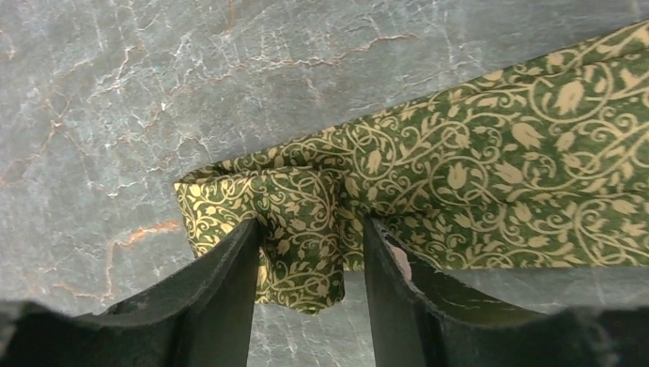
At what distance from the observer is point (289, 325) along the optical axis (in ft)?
0.622

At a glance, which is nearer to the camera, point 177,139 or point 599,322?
point 599,322

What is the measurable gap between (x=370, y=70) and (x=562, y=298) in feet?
0.311

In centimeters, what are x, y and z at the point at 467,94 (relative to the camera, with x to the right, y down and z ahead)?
(4.2, -2.6, 11.9)

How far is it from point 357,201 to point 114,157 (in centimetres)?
17.0

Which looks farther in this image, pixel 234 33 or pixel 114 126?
pixel 114 126

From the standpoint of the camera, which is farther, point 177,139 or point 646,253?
point 177,139

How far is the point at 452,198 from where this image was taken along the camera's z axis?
0.125m

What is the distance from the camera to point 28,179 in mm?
312

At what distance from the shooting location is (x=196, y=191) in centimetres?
15.8

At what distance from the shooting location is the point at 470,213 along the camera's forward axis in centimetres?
12.8

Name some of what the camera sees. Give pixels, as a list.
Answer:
- olive tie (512, 177)

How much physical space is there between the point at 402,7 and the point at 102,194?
0.218 meters

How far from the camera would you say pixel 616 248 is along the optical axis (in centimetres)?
11.0

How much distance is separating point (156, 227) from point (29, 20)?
0.556 feet

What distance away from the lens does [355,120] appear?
14.2cm

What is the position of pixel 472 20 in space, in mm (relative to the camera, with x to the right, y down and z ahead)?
(44, -49, 121)

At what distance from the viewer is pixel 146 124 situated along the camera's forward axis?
0.710ft
